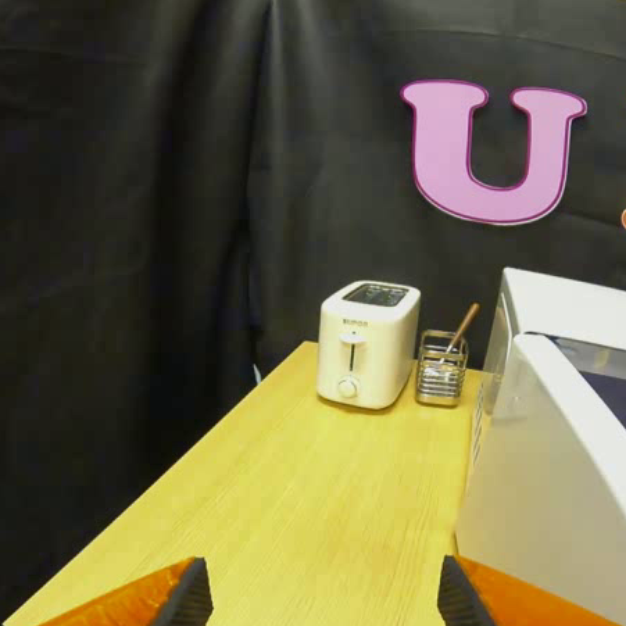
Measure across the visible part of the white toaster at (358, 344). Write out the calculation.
Physical size ≈ 13.4 cm
Edges: (320, 339), (411, 351)
Apparent size = √((411 − 320)² + (351 − 339)²) = 92 px
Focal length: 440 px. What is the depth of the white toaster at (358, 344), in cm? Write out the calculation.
Depth = focal length × physical size ÷ apparent size = 440 × 13.4 ÷ 92 = 64.1 cm
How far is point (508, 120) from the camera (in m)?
0.604
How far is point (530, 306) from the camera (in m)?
0.393
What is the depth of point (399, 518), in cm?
44.8
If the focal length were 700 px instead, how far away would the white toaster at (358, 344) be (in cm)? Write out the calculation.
Depth = focal length × physical size ÷ apparent size = 700 × 13.4 ÷ 92 = 102.0 cm
